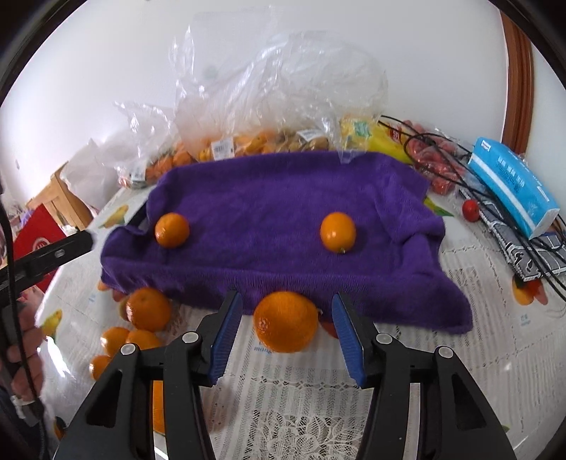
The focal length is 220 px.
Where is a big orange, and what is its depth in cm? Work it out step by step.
Location: (286, 318)
Endpoints: (253, 322), (318, 322)
Span in pixels = 318 − 253 = 65 px
Actual span ≈ 4.0 cm
Distance from the camera = focal length × actual span / span in pixels = 220 × 4.0 / 65 = 13.5 cm
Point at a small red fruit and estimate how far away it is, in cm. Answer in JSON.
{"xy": [470, 208], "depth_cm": 19.2}
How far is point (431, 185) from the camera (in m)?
0.241
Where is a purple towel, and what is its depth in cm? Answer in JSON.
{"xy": [254, 213], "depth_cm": 25.0}
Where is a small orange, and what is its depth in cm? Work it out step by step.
Location: (339, 227)
Endpoints: (338, 212), (338, 252)
Span in pixels = 252 − 212 = 40 px
Actual span ≈ 3.5 cm
Distance from the camera = focal length × actual span / span in pixels = 220 × 3.5 / 40 = 19.2 cm
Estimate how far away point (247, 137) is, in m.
0.336
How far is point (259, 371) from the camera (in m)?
0.133
